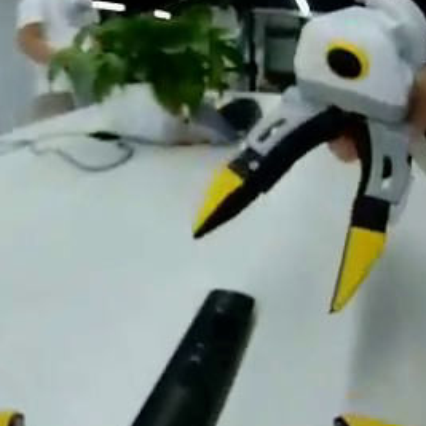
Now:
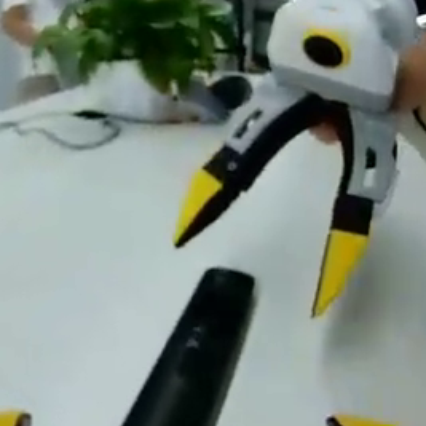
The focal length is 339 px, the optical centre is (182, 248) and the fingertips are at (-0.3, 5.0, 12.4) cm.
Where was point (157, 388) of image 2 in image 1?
[161, 397]
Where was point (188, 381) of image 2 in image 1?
[190, 391]
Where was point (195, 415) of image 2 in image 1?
[196, 421]
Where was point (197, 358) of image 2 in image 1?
[198, 371]
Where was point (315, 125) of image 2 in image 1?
[334, 138]
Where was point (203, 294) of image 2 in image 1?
[206, 313]
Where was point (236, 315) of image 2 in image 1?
[236, 334]
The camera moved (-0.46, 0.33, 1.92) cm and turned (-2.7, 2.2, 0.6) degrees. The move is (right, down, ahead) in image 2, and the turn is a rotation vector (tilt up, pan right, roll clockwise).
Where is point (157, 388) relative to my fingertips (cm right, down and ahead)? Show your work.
Same point in image 1: (161, 397)
Lens distortion: too large to triangulate
Estimated depth ≈ 16.1 cm
Right of the camera ≈ -1.3 cm
Down from the camera ≈ 7.1 cm
Offset = (right, down, depth) - fingertips = (-1.3, 7.1, 16.1) - (-0.3, 5.0, 12.4) = (-1.0, 2.1, 3.7) cm
Would the fingertips close on that exact spot? no
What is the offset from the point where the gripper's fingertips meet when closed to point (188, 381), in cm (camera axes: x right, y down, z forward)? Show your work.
Same point in image 1: (190, 391)
Lens distortion: too large to triangulate
Estimated depth ≈ 16.4 cm
Right of the camera ≈ 0.3 cm
Down from the camera ≈ 6.8 cm
Offset = (right, down, depth) - fingertips = (0.3, 6.8, 16.4) - (-0.3, 5.0, 12.4) = (0.6, 1.8, 4.0) cm
Would the fingertips close on that exact spot? no
